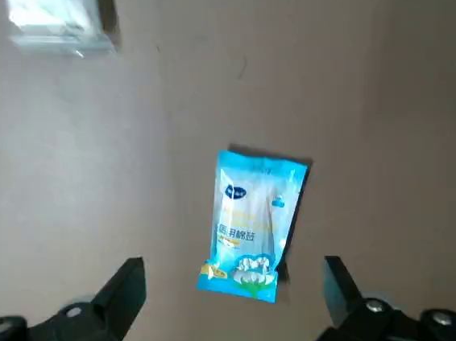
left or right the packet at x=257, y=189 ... right
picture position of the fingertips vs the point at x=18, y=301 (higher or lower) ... higher
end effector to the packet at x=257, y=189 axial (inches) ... 7.3
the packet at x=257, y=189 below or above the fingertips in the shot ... above
